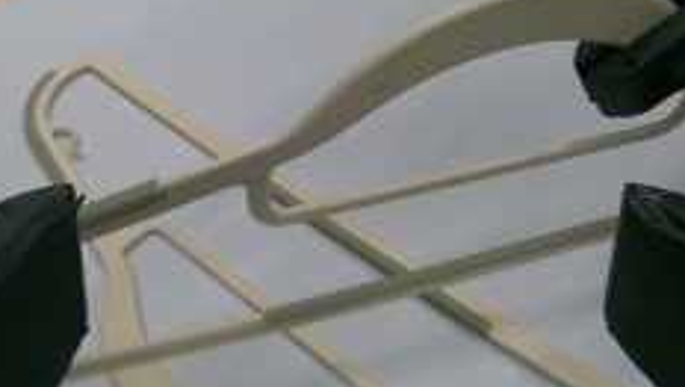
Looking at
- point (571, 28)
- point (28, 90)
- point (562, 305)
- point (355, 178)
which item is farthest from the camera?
point (28, 90)

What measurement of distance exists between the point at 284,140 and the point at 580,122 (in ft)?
0.805

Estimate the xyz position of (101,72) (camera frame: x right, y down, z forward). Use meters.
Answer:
(-0.143, -0.072, 0.367)

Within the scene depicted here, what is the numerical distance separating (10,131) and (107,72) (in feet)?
0.219

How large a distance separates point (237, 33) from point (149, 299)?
20.3cm

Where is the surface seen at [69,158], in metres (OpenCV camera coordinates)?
(-0.144, -0.019, 0.324)

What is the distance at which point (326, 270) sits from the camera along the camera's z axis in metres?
0.288

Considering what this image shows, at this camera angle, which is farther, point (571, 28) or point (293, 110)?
point (293, 110)

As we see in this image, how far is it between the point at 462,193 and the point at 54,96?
0.233m

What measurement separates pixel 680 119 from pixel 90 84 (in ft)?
0.978

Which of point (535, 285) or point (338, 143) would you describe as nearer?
point (535, 285)

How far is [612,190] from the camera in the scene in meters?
0.333

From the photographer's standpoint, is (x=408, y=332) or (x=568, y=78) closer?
(x=408, y=332)

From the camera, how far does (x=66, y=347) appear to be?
85mm

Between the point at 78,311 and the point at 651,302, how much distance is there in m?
0.078

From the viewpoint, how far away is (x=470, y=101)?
0.375 metres

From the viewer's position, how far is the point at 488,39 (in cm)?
17.0

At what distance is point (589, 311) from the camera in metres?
0.283

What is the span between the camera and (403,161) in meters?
0.338

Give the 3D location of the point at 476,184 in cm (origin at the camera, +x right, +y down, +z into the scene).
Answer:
(6.6, -0.5, 33.0)

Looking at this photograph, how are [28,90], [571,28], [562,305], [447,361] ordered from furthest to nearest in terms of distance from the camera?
[28,90], [562,305], [447,361], [571,28]

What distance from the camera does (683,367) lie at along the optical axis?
0.084 metres

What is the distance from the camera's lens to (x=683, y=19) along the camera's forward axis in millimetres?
186
